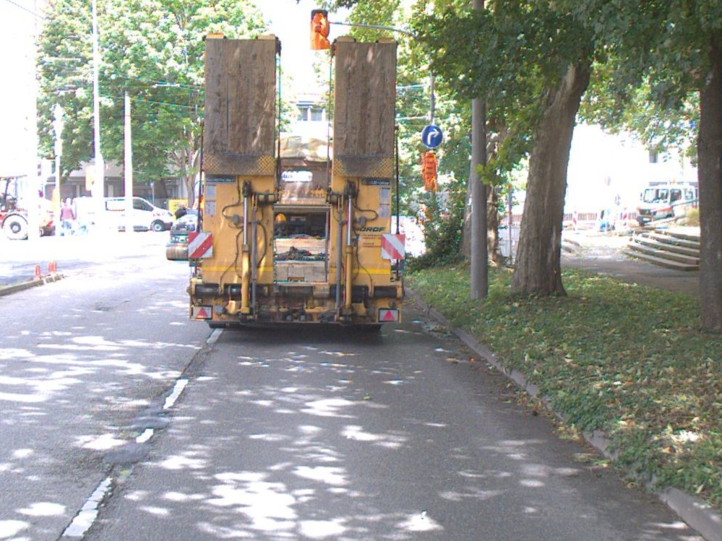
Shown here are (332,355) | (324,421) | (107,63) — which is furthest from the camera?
(107,63)

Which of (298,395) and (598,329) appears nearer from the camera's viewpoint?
(298,395)

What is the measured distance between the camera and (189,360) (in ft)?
40.2

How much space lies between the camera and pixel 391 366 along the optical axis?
39.7ft

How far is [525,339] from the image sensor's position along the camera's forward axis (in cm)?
1268

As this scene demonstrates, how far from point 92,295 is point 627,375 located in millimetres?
13817

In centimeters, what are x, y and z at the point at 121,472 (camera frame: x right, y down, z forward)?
(-143, 115, 701)

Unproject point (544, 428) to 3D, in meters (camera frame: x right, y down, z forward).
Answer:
(1.36, 1.12, 8.74)

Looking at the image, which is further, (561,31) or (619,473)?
(561,31)

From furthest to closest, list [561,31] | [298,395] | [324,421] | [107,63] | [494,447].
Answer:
[107,63] → [561,31] → [298,395] → [324,421] → [494,447]

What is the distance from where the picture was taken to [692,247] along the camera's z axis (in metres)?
30.6

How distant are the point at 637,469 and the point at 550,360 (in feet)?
12.7

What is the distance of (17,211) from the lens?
48.0 meters

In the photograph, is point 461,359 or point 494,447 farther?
point 461,359

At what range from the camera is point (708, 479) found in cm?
626

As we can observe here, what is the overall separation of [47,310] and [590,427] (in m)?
11.5

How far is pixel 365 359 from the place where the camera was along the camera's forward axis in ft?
41.9

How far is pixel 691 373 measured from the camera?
9.11m

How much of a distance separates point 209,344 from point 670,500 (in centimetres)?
818

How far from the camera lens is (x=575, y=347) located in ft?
37.5

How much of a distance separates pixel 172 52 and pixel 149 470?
5169cm

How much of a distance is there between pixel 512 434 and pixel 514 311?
698cm

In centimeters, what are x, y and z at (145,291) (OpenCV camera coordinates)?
(-421, 39, 2271)
